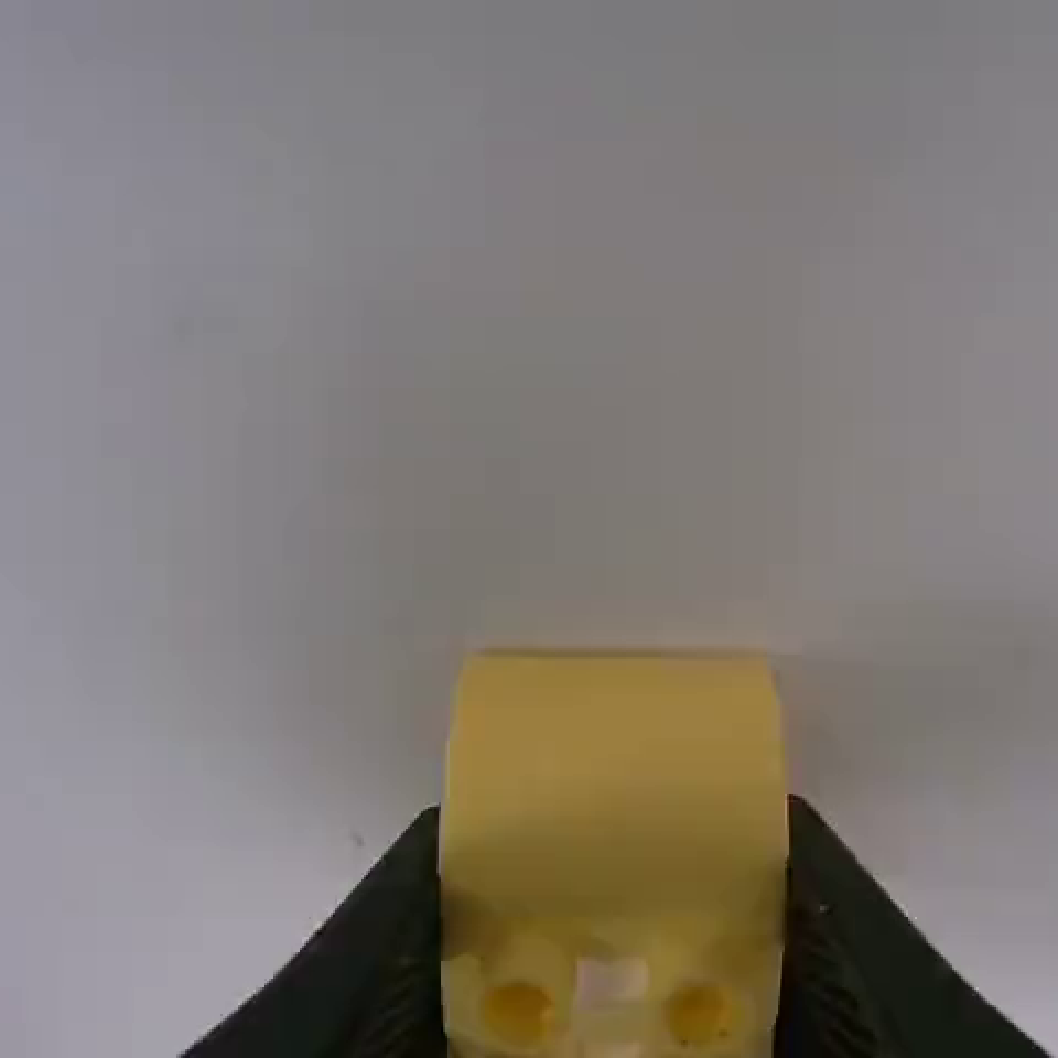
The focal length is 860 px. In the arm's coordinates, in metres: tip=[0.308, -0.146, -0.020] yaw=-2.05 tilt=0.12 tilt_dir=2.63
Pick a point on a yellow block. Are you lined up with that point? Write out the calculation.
Yellow block: at (613, 763)
Spot straight below the gripper: (614, 849)
Gap right in the image ≈ 0.001 m
Gap up in the image ≈ 0.018 m
Image right, in the arm's axes = (cos(yaw), sin(yaw)) = (cos(-2.05), sin(-2.05)) = (-0.461, -0.887)
Image up, in the arm's axes = (-sin(yaw), cos(yaw)) = (0.887, -0.461)
Move = gap right × image right + gap up × image up = 0.001 × (-0.461, -0.887) + 0.018 × (0.887, -0.461) = (0.016, -0.009) m
Target = tip + move = (0.308, -0.146) + (0.016, -0.009) = (0.324, -0.155) m
Length of the move = √(0.016² + (-0.009)²) = 0.018 m
Lined up (within 0.02 m)? 0.018 < 0.02, so yes
